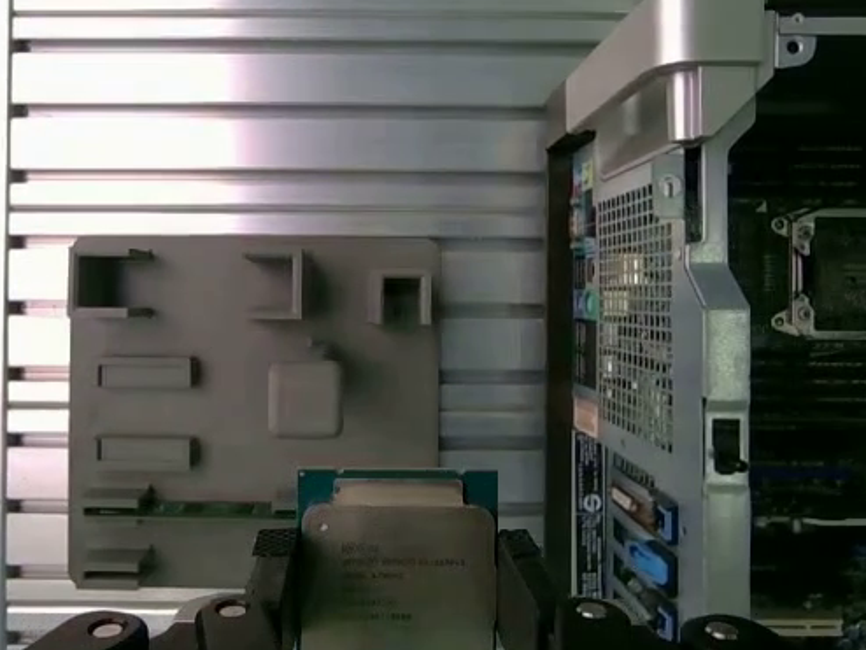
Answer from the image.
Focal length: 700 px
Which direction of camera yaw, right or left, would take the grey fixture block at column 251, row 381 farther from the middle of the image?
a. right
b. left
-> a
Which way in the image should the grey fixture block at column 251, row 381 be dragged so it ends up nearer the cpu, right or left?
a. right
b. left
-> a
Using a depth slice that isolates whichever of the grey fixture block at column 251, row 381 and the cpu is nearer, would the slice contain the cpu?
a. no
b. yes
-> b
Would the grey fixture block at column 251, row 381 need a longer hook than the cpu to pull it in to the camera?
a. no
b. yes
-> b
